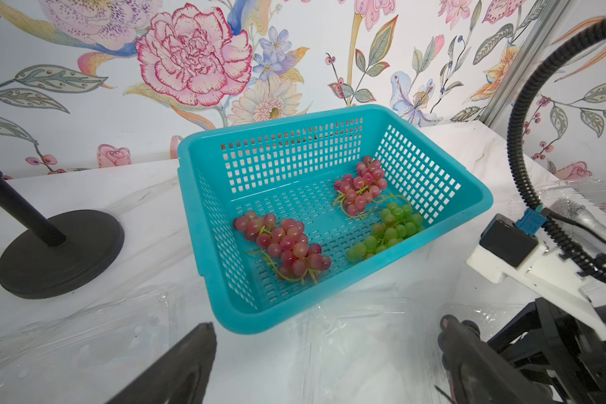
Sweeping your eyes across from the left edge, would the black stand located at (66, 248) be seen before or after the midpoint?
before
If you had to point to where the black stand located at (66, 248) isn't, would you point left or right of centre?
right
